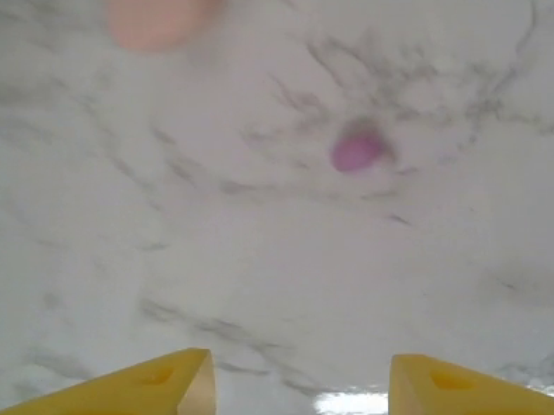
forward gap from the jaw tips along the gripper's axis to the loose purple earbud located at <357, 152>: 140 millimetres
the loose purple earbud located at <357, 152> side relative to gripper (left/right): right
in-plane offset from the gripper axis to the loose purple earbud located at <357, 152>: 22 millimetres to the right, 25 millimetres down
